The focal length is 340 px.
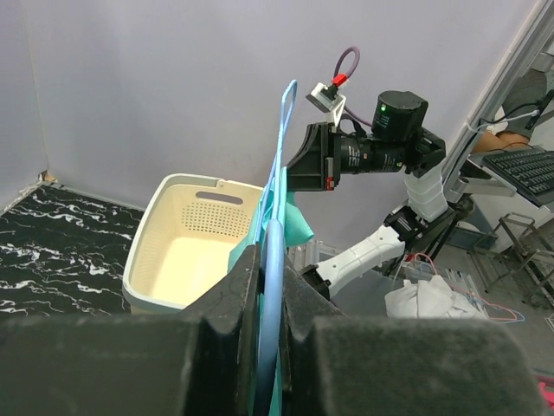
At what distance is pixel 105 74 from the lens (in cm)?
80.3

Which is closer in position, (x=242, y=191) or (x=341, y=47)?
(x=341, y=47)

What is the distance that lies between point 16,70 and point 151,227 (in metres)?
0.522

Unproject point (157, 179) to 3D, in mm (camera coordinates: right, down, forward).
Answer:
(-317, -85, 951)

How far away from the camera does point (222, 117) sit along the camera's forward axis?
818mm

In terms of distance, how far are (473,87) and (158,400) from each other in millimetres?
854

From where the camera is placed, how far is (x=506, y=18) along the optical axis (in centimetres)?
63.3

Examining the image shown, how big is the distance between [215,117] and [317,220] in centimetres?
39.9

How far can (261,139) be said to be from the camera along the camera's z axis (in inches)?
32.98

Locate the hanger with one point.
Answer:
[273,260]

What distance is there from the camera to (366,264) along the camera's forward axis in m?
0.682

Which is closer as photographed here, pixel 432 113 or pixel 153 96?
pixel 432 113

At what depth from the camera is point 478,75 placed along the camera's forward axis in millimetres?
695

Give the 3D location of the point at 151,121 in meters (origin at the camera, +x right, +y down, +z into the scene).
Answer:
(-0.303, -0.223, 0.853)

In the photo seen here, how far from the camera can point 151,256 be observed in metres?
0.705

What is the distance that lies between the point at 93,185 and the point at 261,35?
65.6 cm

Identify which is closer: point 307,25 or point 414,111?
point 414,111

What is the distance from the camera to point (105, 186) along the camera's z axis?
0.995 metres
